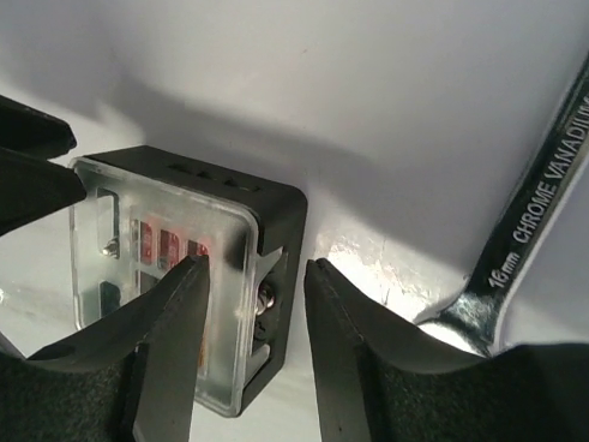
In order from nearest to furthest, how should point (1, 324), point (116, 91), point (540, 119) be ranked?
1. point (540, 119)
2. point (116, 91)
3. point (1, 324)

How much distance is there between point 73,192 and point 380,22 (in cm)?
12.4

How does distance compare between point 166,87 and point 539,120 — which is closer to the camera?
point 539,120

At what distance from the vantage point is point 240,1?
167 millimetres

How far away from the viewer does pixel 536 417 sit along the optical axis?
0.033 meters

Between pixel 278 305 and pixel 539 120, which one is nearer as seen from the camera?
pixel 539 120

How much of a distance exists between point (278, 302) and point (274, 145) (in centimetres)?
5.8

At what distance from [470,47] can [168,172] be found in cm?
10.7

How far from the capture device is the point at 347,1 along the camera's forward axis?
15.0 centimetres

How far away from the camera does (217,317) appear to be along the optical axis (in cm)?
16.4

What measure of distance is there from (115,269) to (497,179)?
14.1 centimetres

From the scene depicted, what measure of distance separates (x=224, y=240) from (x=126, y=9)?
0.113 m

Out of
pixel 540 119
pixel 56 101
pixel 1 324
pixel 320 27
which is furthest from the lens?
pixel 1 324

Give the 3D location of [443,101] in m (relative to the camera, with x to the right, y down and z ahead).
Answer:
(0.045, -0.036, 0.146)

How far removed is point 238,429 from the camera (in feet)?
0.752

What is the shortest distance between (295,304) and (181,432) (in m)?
0.091

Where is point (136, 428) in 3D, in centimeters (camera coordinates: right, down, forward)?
(-2.2, 2.9, 6.5)

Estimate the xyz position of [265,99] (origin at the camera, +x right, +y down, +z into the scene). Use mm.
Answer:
(-11, -45, 173)

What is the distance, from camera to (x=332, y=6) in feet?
0.501

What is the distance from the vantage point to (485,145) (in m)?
0.144

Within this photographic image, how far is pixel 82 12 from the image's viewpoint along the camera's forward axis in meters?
0.203

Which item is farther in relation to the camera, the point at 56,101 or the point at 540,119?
the point at 56,101

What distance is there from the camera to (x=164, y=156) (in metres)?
0.188
